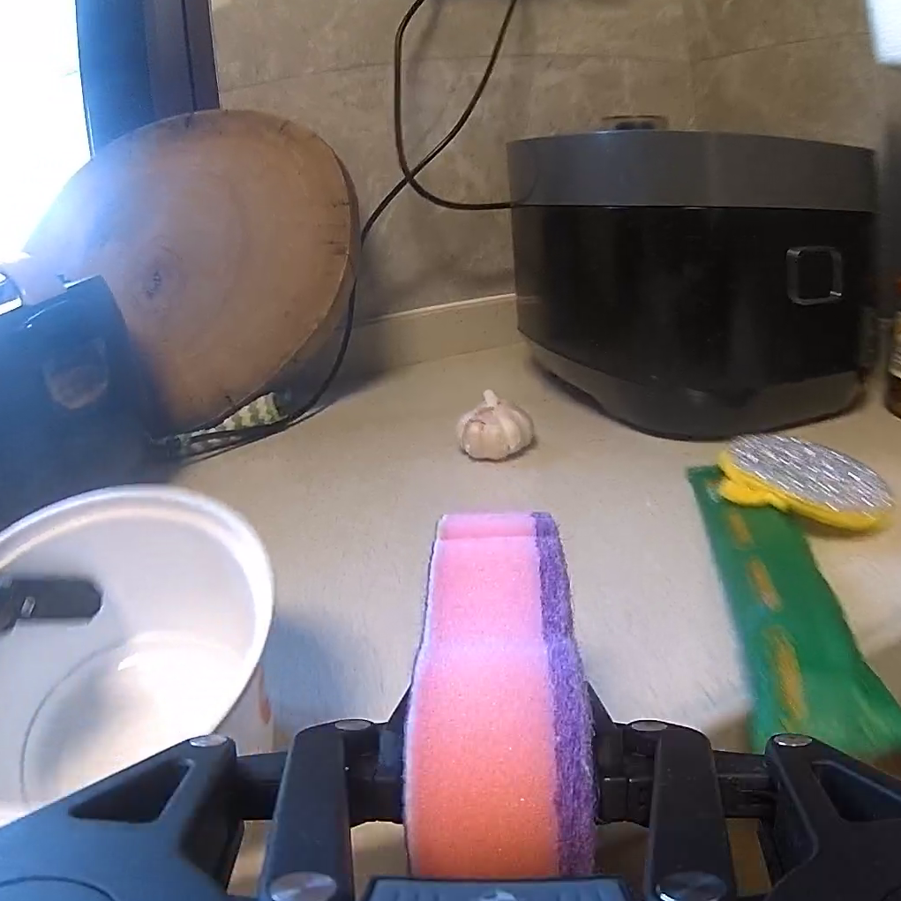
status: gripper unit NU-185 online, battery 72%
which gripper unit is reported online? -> The gripper unit online is NU-185.
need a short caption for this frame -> Gripper holding a sponge over a kitchen counter
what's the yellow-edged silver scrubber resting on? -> a green packet
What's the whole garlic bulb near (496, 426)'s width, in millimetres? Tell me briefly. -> The whole garlic bulb near (496, 426) is roughly 46 millimeters across.
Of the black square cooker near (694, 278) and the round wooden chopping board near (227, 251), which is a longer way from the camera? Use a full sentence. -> Out of the black square cooker near (694, 278) and the round wooden chopping board near (227, 251), the one further from the camera is the round wooden chopping board.
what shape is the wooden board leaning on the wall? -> round
